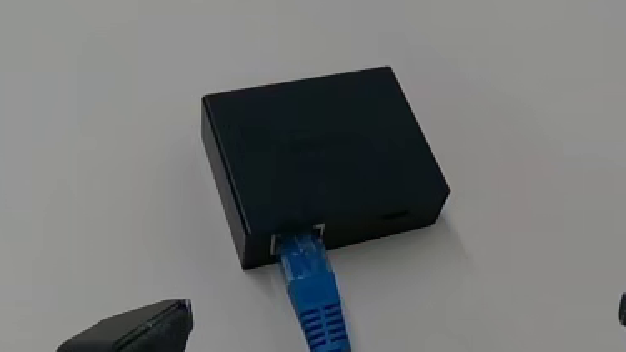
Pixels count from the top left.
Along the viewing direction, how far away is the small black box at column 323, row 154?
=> 0.168m
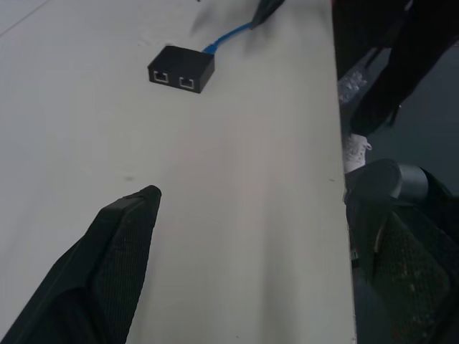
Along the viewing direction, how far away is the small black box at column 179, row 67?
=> 0.269m
